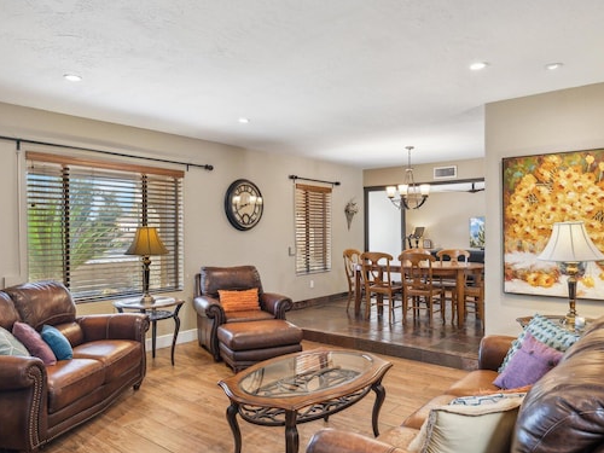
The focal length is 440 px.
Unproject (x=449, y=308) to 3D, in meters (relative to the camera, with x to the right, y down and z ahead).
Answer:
(2.43, 1.35, 7.33)

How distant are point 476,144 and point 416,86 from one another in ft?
9.40

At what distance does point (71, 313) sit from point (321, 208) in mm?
4654

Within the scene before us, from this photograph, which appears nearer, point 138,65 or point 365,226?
point 138,65

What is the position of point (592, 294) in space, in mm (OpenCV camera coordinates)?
(2351, 549, 3653)

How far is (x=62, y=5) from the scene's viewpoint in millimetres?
2237

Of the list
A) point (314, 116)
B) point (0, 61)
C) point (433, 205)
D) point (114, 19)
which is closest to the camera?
point (114, 19)

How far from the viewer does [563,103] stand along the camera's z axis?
381 cm

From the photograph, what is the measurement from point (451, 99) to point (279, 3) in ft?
7.53

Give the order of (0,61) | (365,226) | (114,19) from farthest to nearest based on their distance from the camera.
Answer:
(365,226)
(0,61)
(114,19)

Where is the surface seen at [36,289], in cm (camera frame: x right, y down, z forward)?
(-214, 51, 346)

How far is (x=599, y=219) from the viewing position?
3.60m

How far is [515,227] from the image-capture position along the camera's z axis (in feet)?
13.1

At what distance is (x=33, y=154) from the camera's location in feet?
13.0

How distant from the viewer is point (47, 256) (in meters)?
4.07

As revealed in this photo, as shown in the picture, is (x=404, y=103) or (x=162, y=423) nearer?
(x=162, y=423)

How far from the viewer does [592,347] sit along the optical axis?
1563 millimetres

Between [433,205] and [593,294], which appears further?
[433,205]

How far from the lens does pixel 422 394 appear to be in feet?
11.9

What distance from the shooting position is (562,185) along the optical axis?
12.3ft

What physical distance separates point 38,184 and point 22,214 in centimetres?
32

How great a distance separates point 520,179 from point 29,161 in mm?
4439

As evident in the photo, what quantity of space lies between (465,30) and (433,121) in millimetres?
2229
